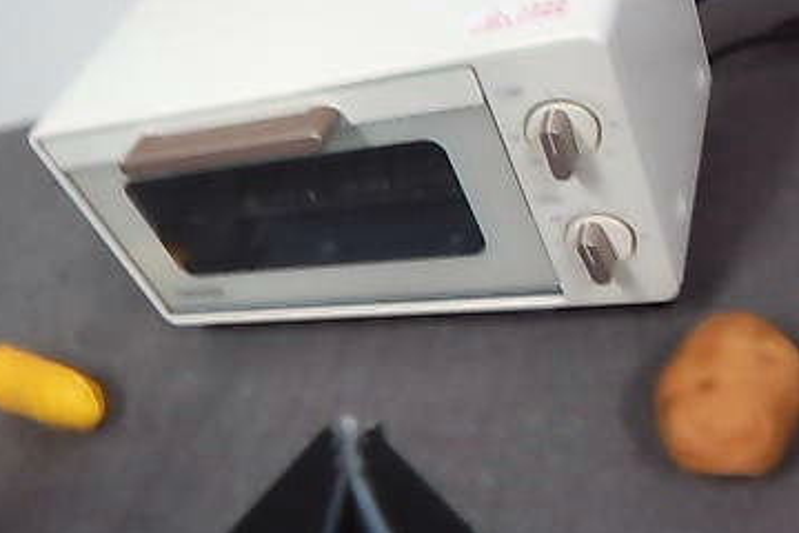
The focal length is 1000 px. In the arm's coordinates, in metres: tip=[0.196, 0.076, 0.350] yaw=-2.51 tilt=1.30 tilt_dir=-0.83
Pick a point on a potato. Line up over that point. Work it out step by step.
Potato: at (733, 394)
Spot straight below the gripper: below the image
Offset right in the image ≈ 0.085 m
Offset up in the image ≈ 0.240 m
Image right, in the arm's axes = (cos(yaw), sin(yaw)) = (cos(-2.51), sin(-2.51)) = (-0.807, -0.590)
Image up, in the arm's axes = (-sin(yaw), cos(yaw)) = (0.590, -0.807)
Move = offset right × image right + offset up × image up = 0.085 × (-0.807, -0.590) + 0.240 × (0.590, -0.807) = (0.073, -0.244) m
New position = tip + move = (0.196, 0.076) + (0.073, -0.244) = (0.269, -0.168) m
Distance to move = √(0.073² + (-0.244)²) = 0.255 m
Lined up before the move (within 0.02 m)? 0.255 ≥ 0.02, so no
